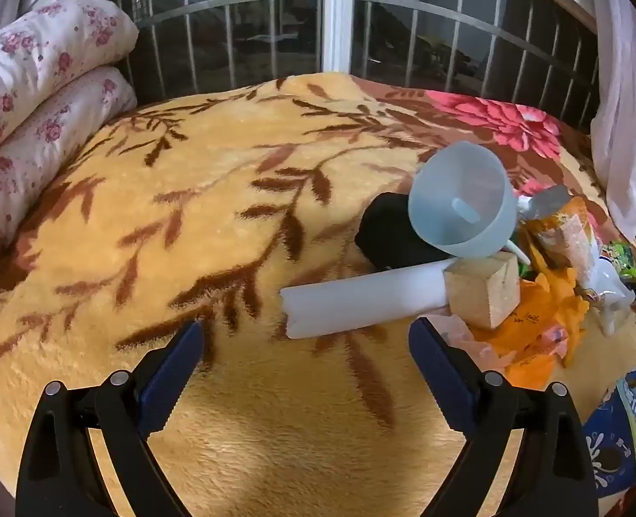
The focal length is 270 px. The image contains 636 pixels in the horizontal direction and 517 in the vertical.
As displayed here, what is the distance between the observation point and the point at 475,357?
105mm

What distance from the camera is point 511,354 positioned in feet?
0.326

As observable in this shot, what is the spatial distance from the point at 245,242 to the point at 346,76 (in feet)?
1.329

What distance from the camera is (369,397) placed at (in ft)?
0.411

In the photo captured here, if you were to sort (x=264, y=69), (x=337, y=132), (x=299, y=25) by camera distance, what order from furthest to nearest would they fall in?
(x=264, y=69)
(x=299, y=25)
(x=337, y=132)

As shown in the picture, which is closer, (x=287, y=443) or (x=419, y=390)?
(x=287, y=443)

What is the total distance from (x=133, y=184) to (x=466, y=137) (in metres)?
0.468

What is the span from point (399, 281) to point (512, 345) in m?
0.074

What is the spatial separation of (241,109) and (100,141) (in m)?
0.246

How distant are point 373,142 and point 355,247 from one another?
0.568 ft

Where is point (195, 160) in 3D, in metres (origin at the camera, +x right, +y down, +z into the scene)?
(-0.137, -0.110, 0.270)

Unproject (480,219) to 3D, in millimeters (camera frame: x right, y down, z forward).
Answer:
(86, -20, 125)

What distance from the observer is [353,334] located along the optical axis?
15.9cm

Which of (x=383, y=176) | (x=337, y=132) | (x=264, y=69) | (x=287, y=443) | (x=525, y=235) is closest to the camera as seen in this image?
(x=287, y=443)

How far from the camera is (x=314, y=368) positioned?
14.1 cm

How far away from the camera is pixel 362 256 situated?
202mm

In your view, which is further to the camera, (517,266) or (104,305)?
(104,305)

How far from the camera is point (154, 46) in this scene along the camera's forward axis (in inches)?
17.80

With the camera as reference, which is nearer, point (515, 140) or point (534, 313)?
point (534, 313)

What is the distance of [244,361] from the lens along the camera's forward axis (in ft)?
0.457

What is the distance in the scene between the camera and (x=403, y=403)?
0.121m

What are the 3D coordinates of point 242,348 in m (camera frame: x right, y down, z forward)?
(-0.043, 0.052, 0.146)

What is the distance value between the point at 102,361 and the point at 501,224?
0.795 feet
